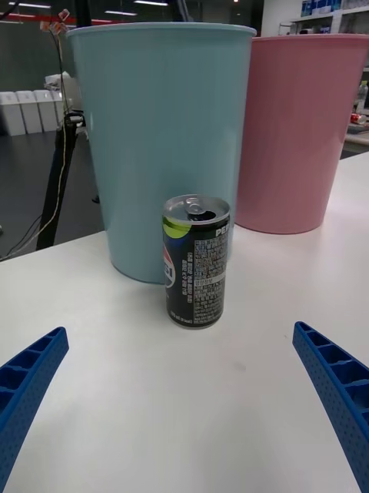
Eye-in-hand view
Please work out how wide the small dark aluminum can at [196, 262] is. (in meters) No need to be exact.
My estimate is 0.05 m.
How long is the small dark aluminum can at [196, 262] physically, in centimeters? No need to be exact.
I'd say 11 cm.
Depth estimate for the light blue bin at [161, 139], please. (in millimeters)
Roughly 238 mm from the viewpoint.
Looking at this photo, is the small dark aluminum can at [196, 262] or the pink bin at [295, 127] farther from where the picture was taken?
The pink bin, it's more distant.
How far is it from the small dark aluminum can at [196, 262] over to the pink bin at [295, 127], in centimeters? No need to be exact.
It comes to 21 cm.
